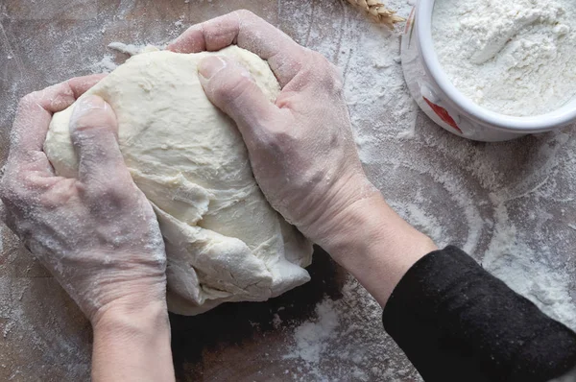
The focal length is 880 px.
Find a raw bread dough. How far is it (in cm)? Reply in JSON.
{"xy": [196, 180], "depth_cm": 61.1}
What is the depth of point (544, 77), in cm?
66.6
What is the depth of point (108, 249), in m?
0.602
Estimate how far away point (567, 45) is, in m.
0.659
